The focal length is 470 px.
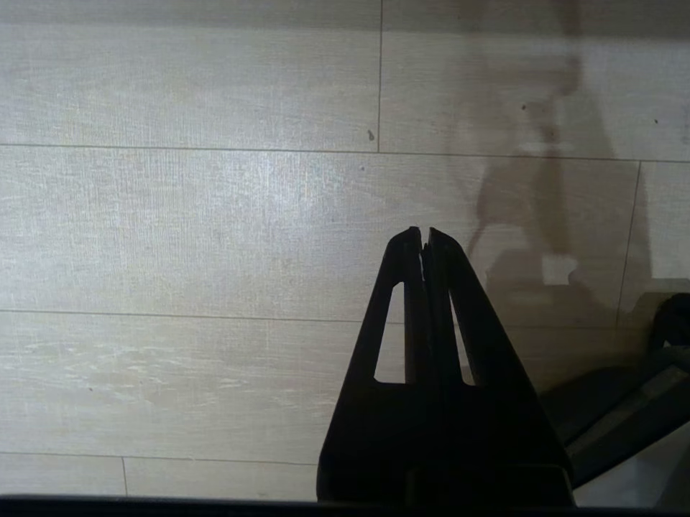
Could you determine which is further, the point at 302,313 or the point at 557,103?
the point at 302,313

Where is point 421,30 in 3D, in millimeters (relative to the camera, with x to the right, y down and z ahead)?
(80, -235, 478)

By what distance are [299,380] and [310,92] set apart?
33.5cm

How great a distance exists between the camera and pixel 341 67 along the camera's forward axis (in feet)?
1.623

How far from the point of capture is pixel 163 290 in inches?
22.44

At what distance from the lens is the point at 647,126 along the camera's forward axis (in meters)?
0.474

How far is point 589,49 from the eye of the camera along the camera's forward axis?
46.5 centimetres

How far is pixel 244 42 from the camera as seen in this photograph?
1.638 ft

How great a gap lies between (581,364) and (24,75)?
0.706m

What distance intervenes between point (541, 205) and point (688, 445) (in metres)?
0.282

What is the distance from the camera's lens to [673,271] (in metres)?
0.505

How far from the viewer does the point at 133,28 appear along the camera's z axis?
0.507m

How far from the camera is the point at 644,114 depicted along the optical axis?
47.3 centimetres

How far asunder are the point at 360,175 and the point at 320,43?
14.1 cm

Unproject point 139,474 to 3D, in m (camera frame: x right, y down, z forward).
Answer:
(-0.267, 0.285, 0.632)

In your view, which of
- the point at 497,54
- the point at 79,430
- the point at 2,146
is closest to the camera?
the point at 497,54

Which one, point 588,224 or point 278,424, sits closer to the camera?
point 588,224

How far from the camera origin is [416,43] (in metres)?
0.482

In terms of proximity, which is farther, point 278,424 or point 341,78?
point 278,424

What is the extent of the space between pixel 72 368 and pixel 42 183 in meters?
0.227

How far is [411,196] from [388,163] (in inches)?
1.74

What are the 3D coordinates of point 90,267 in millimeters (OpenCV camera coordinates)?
(-296, 11, 573)

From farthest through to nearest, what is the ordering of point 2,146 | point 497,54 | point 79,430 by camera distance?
point 79,430 → point 2,146 → point 497,54
